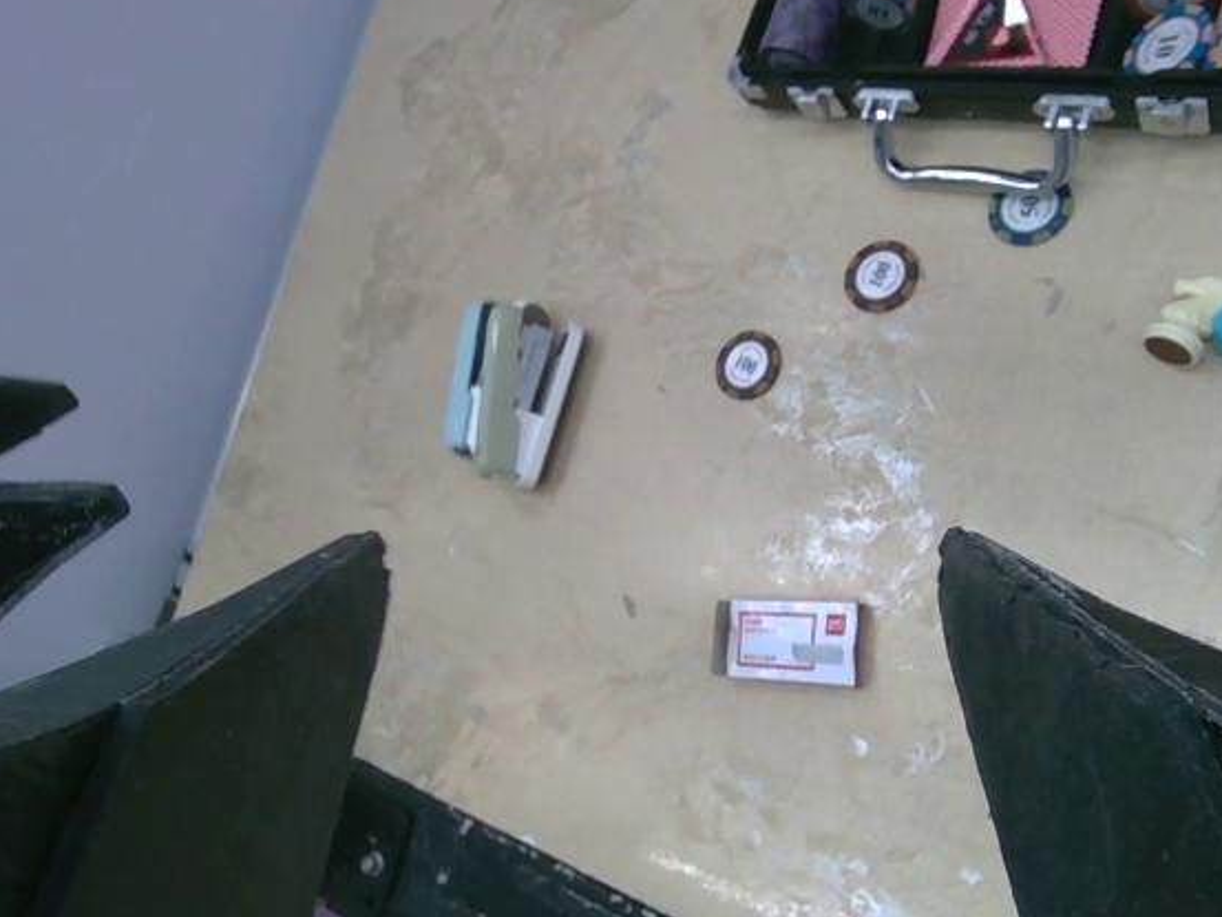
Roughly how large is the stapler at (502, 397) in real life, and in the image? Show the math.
Actual size ~ 11.0 cm
Edges: (480, 473), (531, 304)
Size in the image = sqrt((531 - 480)**2 + (473 - 304)**2) = 177 px
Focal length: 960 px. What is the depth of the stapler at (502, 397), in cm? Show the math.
Depth = focal length * actual size / size in the image = 960 * 11.0 / 177 = 59.7 cm
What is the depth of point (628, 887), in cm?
49.0
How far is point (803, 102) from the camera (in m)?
0.520
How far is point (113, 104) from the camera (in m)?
0.744
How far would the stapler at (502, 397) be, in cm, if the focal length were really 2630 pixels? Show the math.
Depth = focal length * actual size / size in the image = 2630 * 11.0 / 177 = 163.4 cm
